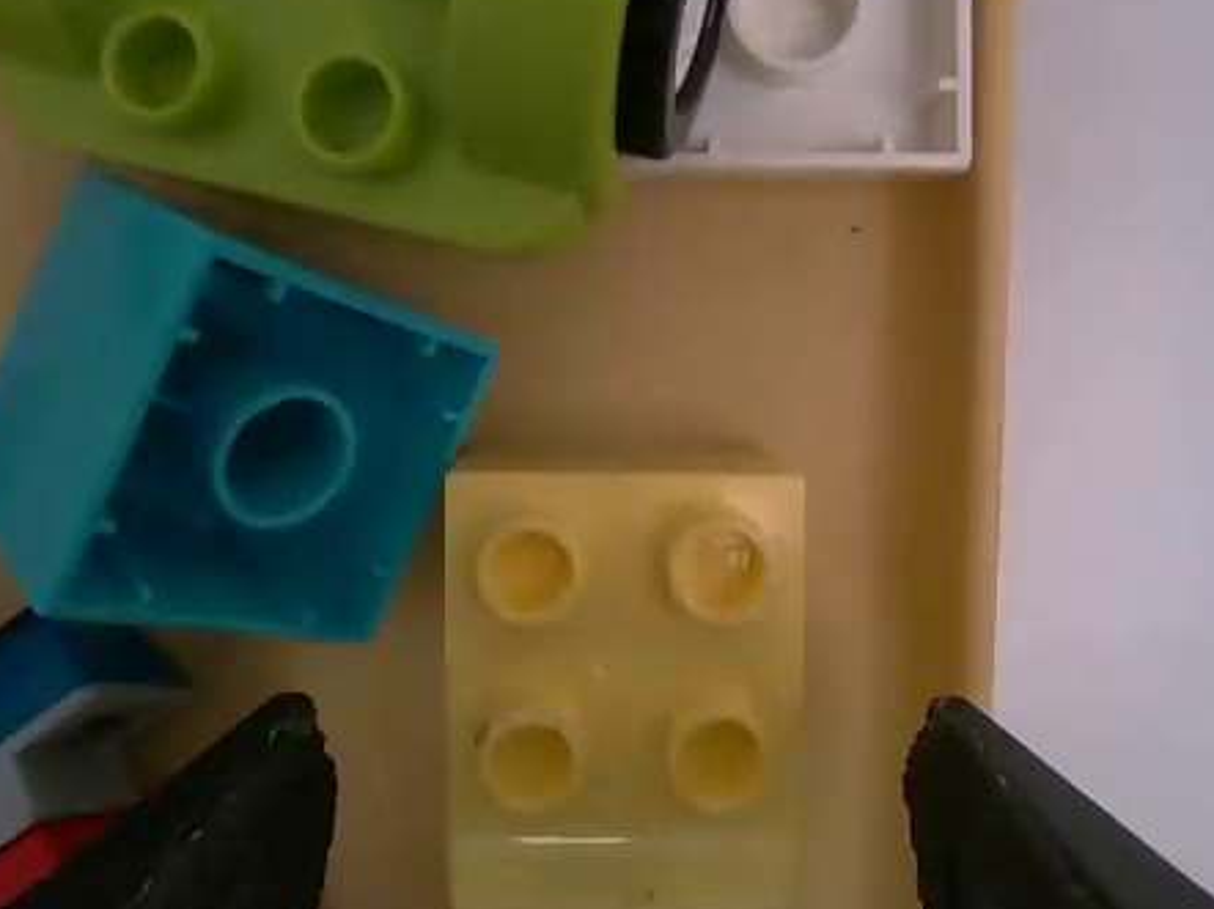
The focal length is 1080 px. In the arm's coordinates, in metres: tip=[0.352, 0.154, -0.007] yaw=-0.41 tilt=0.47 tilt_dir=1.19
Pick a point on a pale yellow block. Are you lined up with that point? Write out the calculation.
Pale yellow block: at (627, 646)
Going straight down, the gripper lands at: (617, 751)
Offset right in the picture ~ 0.001 m
Offset up in the picture ~ 0.010 m
Picture right, in the arm's axes = (cos(yaw), sin(yaw)) = (cos(-0.41), sin(-0.41)) = (0.917, -0.399)
Picture up, in the arm's axes = (-sin(yaw), cos(yaw)) = (0.399, 0.917)
Move = offset right * picture right + offset up * picture up = 0.001 * (0.917, -0.399) + 0.010 * (0.399, 0.917) = (0.005, 0.009) m
Target = tip + move = (0.352, 0.154) + (0.005, 0.009) = (0.357, 0.163) m
Distance to move = sqrt(0.005**2 + 0.009**2) = 0.010 m
Lined up (within 0.02 m)? 0.010 < 0.02, so yes
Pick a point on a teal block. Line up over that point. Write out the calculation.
Teal block: at (89, 416)
Going straight down, the gripper lands at: (617, 751)
Offset right in the picture ~ -0.042 m
Offset up in the picture ~ 0.031 m
Picture right, in the arm's axes = (cos(yaw), sin(yaw)) = (cos(-0.41), sin(-0.41)) = (0.917, -0.399)
Picture up, in the arm's axes = (-sin(yaw), cos(yaw)) = (0.399, 0.917)
Move = offset right * picture right + offset up * picture up = -0.042 * (0.917, -0.399) + 0.031 * (0.399, 0.917) = (-0.026, 0.045) m
Target = tip + move = (0.352, 0.154) + (-0.026, 0.045) = (0.326, 0.199) m
Distance to move = sqrt((-0.026)**2 + 0.045**2) = 0.052 m
Lined up to begin with (within 0.02 m)? 0.052 >= 0.02, so no
